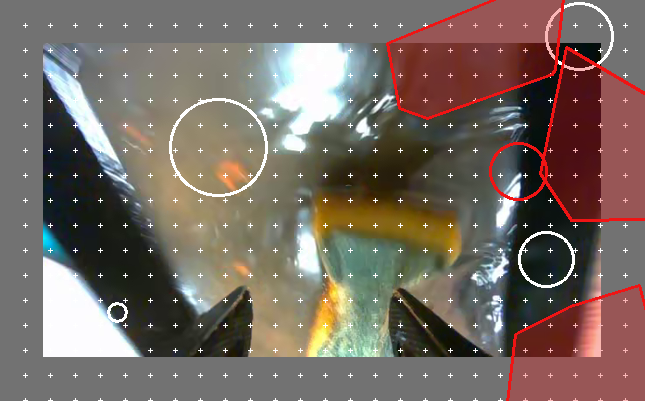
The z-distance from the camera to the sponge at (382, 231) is 10.4 centimetres.
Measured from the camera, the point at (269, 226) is 13.8 centimetres away.
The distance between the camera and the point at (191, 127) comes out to 12.1 centimetres.
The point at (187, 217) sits 14.5 centimetres from the camera.
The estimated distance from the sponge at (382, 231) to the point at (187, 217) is 10.0 centimetres.
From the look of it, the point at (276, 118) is 11.3 centimetres from the camera.
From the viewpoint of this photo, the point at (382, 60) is 9.7 centimetres away.
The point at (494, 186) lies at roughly 10.8 centimetres from the camera.
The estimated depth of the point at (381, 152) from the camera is 11.1 centimetres.
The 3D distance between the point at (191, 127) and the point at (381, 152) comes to 8.1 centimetres.
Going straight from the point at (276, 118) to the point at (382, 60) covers 4.5 centimetres.
